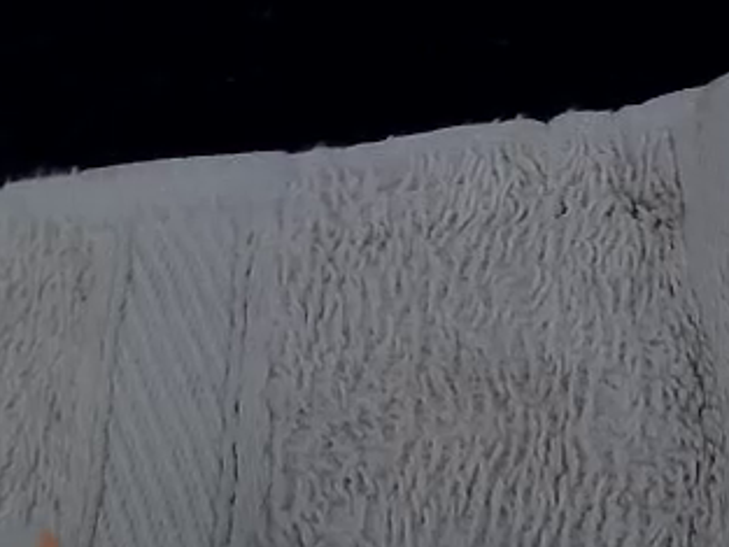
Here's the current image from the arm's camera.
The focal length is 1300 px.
Q: What's the distance to pixel column 241, row 487 from the camera position?
A: 0.134 metres.
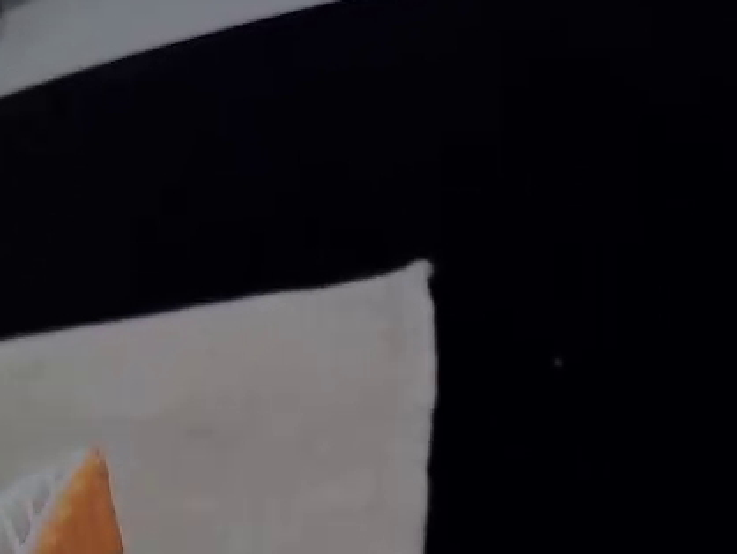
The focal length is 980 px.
Q: What's the distance to pixel column 312, row 514 from the camera position?
A: 0.375 metres.
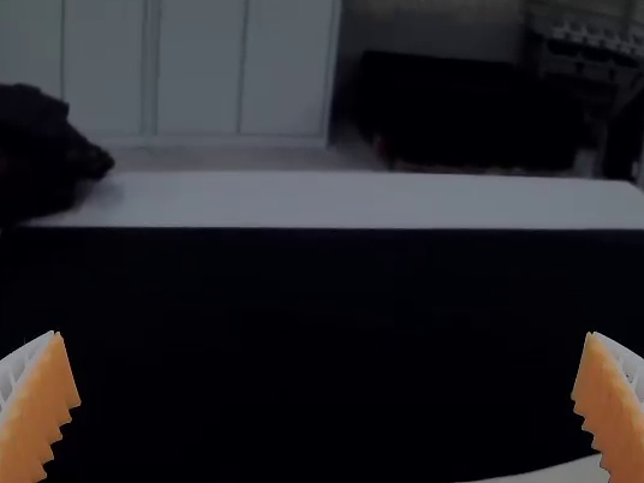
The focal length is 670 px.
Q: What's the distance to pixel column 522, row 42 from the camera position?
A: 3.956 metres.
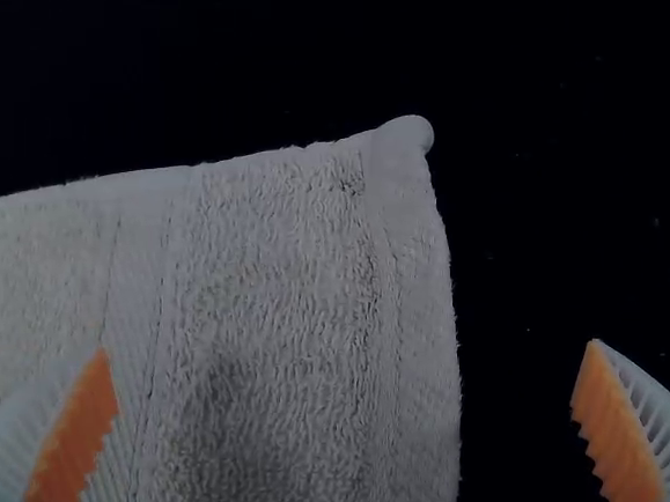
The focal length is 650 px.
Q: What's the distance to pixel column 179, row 390 from the camera position?
A: 0.133 metres.
